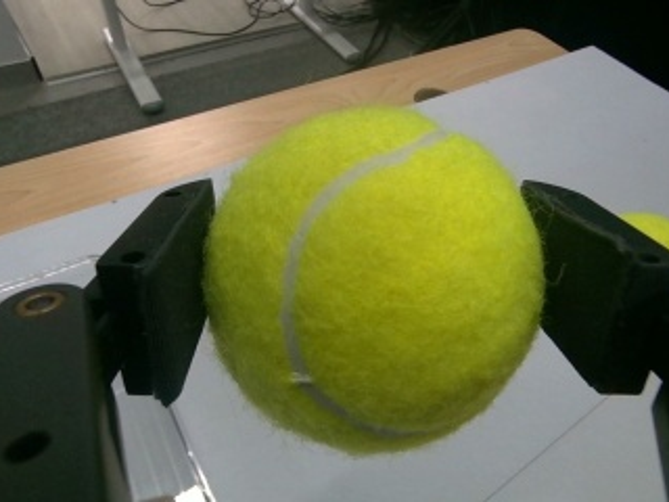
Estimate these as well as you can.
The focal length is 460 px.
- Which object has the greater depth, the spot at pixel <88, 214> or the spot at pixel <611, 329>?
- The spot at pixel <88, 214>.
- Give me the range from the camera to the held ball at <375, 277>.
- About 0.075 m.
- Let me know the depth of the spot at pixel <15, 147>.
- About 1.320 m.
